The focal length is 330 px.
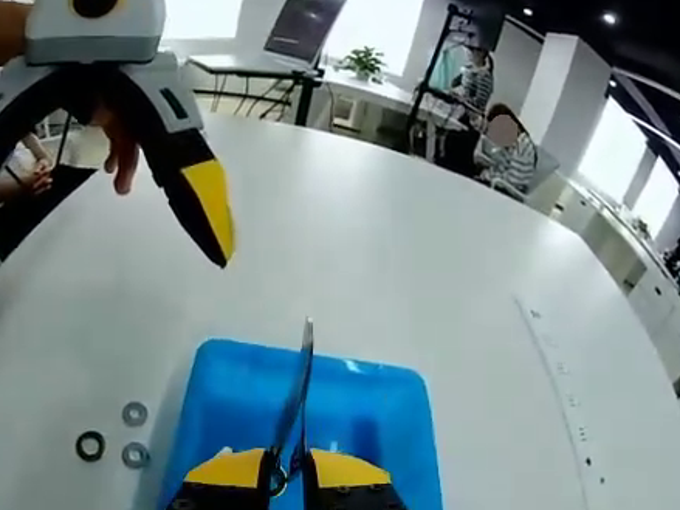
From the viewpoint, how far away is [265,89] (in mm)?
3600

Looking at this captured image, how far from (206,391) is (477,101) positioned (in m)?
2.475

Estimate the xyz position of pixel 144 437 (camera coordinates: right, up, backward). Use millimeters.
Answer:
(-107, -100, -138)

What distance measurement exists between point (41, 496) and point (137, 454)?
0.069 meters

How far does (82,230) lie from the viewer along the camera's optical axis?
25.2cm

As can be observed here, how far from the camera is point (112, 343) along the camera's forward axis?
0.578 feet

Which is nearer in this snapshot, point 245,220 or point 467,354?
point 467,354

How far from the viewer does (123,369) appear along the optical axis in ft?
0.542

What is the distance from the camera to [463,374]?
25.4 cm

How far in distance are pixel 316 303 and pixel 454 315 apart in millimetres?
144

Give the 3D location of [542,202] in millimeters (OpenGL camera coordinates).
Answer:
(2333, 680, -3215)

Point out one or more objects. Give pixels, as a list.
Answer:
- tweezers (305, 371)

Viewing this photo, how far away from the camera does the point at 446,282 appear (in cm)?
35.7

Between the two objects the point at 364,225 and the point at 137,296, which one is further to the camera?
the point at 364,225

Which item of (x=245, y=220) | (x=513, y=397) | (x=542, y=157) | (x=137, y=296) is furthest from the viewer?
(x=542, y=157)

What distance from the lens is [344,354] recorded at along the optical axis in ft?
0.770

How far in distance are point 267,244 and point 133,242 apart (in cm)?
12.9

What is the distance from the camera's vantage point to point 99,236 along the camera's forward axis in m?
0.253
